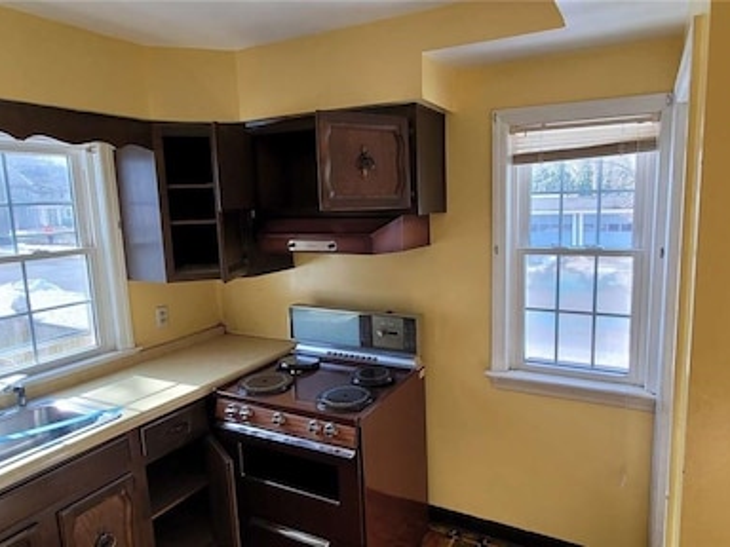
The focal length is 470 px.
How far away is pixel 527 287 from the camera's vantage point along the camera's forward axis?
2.13 metres

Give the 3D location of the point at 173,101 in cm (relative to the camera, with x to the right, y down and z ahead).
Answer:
(-92, -83, 235)

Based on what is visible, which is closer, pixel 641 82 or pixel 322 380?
pixel 641 82

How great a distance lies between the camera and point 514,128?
2.00 metres

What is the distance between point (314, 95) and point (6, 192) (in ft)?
4.38

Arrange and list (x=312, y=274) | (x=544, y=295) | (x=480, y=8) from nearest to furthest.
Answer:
(x=480, y=8) < (x=544, y=295) < (x=312, y=274)

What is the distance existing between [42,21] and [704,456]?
2.61 m

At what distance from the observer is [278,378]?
218cm

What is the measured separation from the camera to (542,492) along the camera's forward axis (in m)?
2.16

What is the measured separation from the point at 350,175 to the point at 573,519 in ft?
6.01

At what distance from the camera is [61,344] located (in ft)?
7.36

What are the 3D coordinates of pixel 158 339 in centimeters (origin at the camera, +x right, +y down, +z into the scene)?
(-107, 34, 255)

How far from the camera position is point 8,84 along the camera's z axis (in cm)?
186

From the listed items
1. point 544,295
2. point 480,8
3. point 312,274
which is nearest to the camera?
point 480,8

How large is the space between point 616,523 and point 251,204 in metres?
2.21

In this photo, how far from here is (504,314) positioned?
214 centimetres

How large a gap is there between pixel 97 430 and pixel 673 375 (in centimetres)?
191

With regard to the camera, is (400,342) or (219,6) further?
(400,342)

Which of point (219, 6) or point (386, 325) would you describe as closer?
point (219, 6)

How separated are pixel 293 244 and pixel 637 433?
1.70 m

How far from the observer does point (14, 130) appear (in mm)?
1860

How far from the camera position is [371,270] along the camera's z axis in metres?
2.42

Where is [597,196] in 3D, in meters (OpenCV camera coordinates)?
(0.97, -0.32, 1.91)
